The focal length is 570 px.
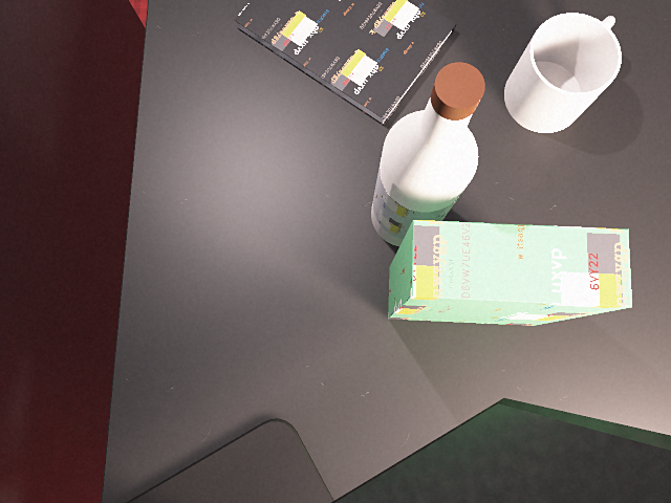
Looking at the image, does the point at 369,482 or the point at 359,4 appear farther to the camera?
the point at 359,4

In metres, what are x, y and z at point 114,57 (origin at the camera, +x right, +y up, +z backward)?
(-0.355, 0.313, -0.913)

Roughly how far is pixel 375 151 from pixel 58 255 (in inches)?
17.24

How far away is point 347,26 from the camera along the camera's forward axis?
65.9cm

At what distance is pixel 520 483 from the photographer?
0.28m

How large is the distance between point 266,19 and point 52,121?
30.6cm

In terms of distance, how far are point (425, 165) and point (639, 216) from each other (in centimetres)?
34.8

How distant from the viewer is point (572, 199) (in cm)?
63.5

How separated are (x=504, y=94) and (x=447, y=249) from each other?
0.33 m

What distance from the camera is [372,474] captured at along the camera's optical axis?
582mm

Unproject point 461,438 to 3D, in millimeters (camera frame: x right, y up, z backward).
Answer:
(95, -140, -424)

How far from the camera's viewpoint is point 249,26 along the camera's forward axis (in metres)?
0.66

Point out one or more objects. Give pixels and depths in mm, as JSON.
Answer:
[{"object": "bottle", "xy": [429, 155], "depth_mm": 405}, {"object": "box", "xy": [507, 272], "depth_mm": 405}, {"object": "book", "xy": [352, 44], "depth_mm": 654}, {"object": "mug", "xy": [567, 66], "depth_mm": 655}]

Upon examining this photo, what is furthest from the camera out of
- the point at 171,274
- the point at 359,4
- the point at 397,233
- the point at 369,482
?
the point at 359,4

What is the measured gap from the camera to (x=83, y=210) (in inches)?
32.00

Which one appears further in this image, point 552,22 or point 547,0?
point 547,0

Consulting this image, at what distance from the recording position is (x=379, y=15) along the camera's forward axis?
0.66m

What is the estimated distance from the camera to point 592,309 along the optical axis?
1.403 ft
